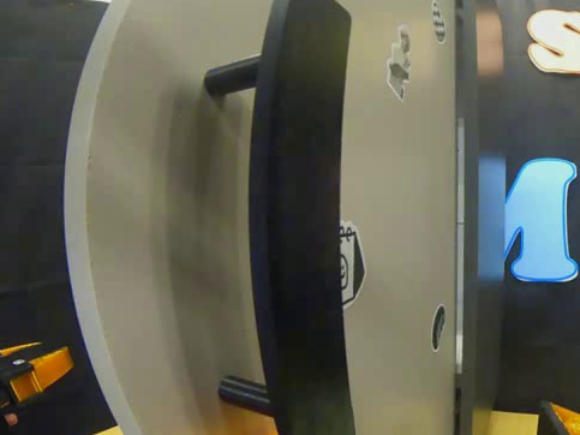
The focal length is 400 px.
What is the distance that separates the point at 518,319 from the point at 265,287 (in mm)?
772

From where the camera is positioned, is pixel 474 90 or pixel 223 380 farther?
pixel 474 90

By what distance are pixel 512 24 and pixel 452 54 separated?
706 mm

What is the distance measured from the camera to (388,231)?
0.724ft

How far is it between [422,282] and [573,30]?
0.900 metres

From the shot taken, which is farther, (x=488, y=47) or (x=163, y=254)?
(x=488, y=47)

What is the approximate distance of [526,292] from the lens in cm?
65.4

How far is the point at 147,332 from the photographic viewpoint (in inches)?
4.17

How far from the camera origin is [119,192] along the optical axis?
102 millimetres

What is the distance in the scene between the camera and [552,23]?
68.8 cm

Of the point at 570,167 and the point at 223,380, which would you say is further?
the point at 570,167

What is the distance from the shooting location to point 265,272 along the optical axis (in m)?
0.079

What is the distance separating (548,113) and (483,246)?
0.573 metres

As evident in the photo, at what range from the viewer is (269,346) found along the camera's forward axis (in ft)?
0.263

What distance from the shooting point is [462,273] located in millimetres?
332

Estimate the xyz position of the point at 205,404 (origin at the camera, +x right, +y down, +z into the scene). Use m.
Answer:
(-0.035, 0.069, 0.118)

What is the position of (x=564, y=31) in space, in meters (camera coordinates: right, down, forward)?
(0.605, -0.559, 0.664)

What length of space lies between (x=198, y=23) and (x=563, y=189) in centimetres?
78.1

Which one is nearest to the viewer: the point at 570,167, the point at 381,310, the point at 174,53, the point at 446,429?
the point at 174,53

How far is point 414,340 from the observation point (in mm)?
254

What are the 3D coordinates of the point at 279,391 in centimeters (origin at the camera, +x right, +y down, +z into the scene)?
(-0.5, 4.3, 8.0)

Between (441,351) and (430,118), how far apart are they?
23.0cm

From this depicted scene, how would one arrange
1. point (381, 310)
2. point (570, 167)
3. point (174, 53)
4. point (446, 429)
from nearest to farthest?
point (174, 53) < point (381, 310) < point (446, 429) < point (570, 167)
